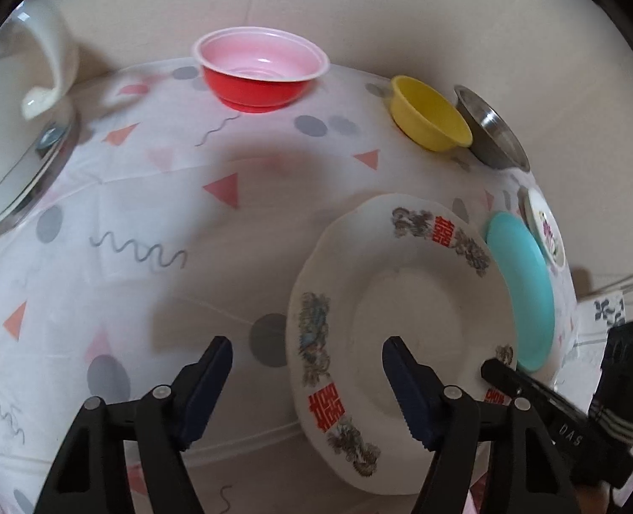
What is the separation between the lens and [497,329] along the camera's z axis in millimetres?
183

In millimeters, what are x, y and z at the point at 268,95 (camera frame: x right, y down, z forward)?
(-38, -131, 178)

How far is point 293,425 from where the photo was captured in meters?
0.131

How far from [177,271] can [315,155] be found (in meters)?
0.144

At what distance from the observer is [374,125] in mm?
257

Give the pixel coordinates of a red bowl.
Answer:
(261, 76)

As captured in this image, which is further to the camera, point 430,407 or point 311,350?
point 311,350

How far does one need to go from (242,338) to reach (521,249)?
0.376m

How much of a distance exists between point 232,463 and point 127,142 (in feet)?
0.803

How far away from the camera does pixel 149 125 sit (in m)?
0.165

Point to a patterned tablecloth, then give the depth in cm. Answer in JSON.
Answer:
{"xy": [140, 211], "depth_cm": 14.2}

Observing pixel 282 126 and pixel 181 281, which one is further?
pixel 282 126

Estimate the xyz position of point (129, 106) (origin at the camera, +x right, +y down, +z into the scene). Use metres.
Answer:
(-0.173, -0.145, 0.164)

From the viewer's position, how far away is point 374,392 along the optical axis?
0.505 feet

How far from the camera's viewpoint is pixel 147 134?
162mm

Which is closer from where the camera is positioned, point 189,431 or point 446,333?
point 189,431

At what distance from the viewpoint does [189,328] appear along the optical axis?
13.1 centimetres

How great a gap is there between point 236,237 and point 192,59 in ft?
0.808

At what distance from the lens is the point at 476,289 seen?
0.643ft
